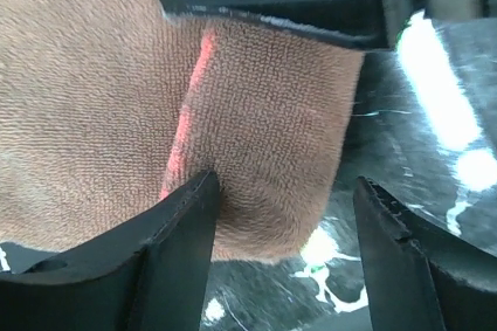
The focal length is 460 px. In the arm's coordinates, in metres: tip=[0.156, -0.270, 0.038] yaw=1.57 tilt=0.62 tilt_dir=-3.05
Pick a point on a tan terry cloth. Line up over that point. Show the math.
Tan terry cloth: pixel (57, 77)
Where the gripper would land: (286, 189)
Offset right in the image ≈ -0.081 m
Offset up in the image ≈ 0.034 m
Image right, in the arm's axes = (cos(yaw), sin(yaw)) = (cos(1.57), sin(1.57)) = (0.001, 1.000)
Image up, in the arm's axes = (-sin(yaw), cos(yaw)) = (-1.000, 0.001)
Move = offset right × image right + offset up × image up = -0.081 × (0.001, 1.000) + 0.034 × (-1.000, 0.001) = (-0.034, -0.081) m
Goal = tip + move = (0.156, -0.270) + (-0.034, -0.081) = (0.122, -0.351) m
Distance to move = √((-0.034)² + (-0.081)²) = 0.088 m
Lined up before moving (within 0.02 m)? 0.088 ≥ 0.02, so no
